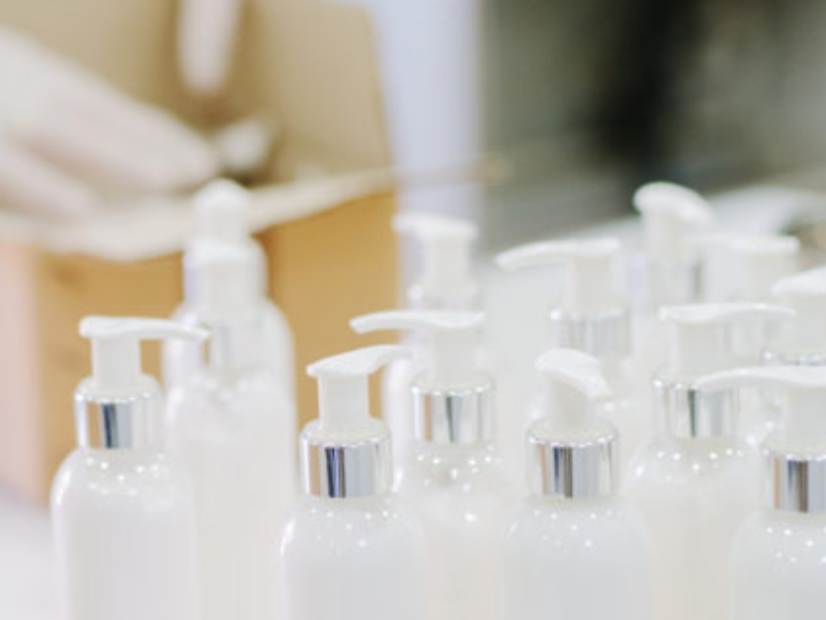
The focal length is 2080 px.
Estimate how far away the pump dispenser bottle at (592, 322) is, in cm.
78.0
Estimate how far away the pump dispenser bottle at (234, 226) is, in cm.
90.1
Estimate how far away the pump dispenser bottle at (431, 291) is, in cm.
85.5
